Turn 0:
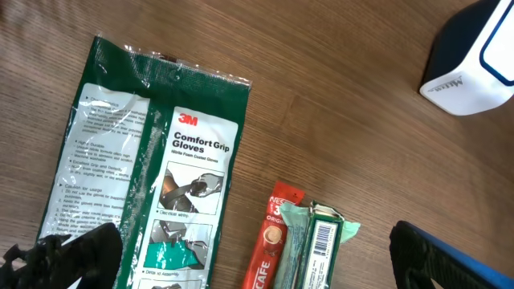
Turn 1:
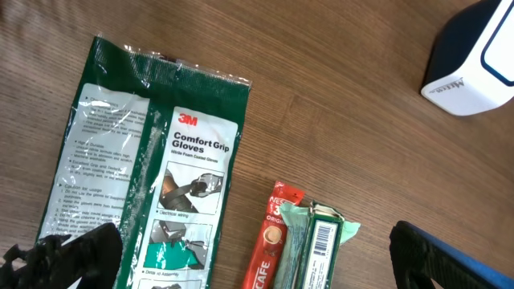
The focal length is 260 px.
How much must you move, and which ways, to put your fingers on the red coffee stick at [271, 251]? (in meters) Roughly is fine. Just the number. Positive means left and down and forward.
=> [-0.01, +0.13, +0.11]
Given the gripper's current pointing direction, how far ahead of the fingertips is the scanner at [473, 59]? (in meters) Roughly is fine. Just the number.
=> 0.22
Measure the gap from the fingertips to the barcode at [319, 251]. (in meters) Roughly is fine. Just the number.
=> 0.13
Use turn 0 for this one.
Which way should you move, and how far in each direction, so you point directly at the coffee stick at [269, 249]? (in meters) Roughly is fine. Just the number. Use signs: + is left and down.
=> [-0.01, +0.13]
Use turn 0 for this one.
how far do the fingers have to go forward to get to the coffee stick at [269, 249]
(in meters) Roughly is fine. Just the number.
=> 0.11
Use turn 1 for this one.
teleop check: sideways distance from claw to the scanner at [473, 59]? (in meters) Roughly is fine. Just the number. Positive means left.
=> -0.23
